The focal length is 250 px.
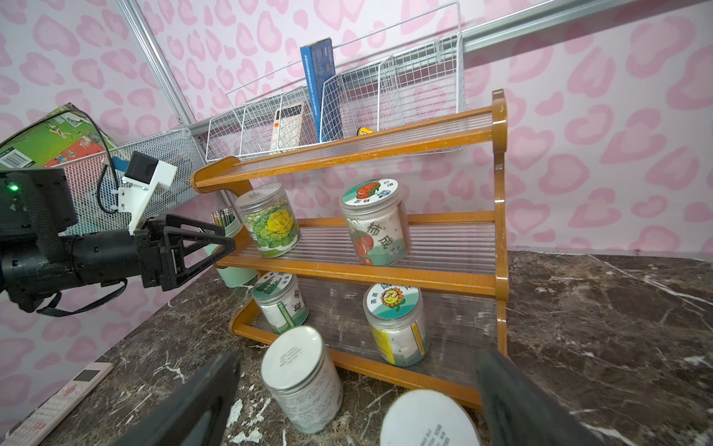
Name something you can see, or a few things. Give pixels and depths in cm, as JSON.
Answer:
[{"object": "remote", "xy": [58, 401], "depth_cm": 50.0}]

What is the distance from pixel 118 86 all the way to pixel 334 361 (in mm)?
859

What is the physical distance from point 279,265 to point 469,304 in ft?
1.082

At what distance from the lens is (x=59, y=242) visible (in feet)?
0.871

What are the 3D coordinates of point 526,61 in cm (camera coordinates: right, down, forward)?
(27.7, -24.3, 39.9)

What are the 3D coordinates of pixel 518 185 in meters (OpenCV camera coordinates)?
(0.323, -0.070, 0.490)

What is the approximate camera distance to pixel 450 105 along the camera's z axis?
1.558ft

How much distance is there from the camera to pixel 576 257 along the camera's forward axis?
1.490 feet

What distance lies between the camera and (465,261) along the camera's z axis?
300mm

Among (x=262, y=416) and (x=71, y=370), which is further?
(x=71, y=370)

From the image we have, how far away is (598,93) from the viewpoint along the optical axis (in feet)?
1.247

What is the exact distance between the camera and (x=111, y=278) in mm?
293

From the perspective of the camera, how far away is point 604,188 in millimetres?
429

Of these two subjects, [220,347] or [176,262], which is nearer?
[176,262]

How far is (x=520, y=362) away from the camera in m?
0.337

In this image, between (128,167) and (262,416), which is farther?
(262,416)

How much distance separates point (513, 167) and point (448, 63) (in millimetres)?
218

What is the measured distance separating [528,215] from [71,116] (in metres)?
1.008
